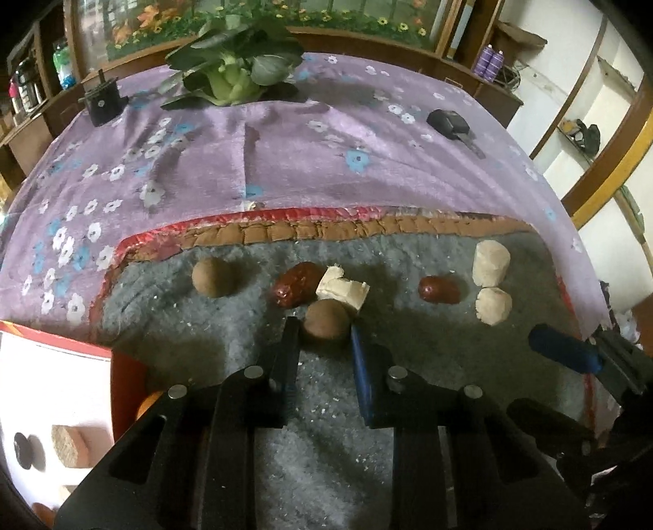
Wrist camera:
[INFO] which nearer the point at x=252, y=67 or the point at x=335, y=102: the point at x=252, y=67
[INFO] the point at x=374, y=177 ↔ the point at x=391, y=135 distance: 9.3cm
[INFO] depth reading for the point at x=279, y=240: 14.6cm
[INFO] camera proximity the point at x=374, y=177 vs the point at x=138, y=106: the point at x=374, y=177
[INFO] the point at x=391, y=135 depth value: 24.2cm
